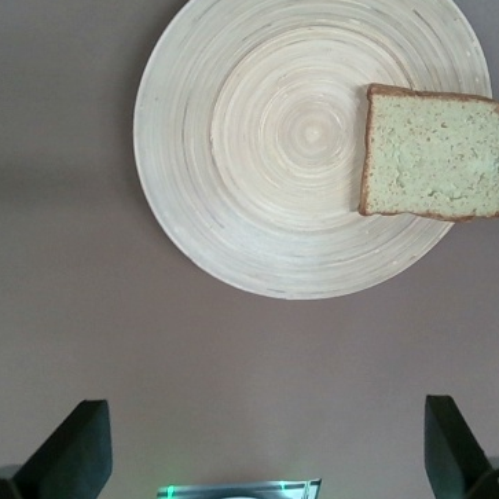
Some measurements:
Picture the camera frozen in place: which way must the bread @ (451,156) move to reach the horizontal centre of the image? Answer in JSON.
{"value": "left"}
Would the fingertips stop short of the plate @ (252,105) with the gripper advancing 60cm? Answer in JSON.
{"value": false}
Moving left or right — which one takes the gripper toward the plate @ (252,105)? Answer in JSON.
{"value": "left"}
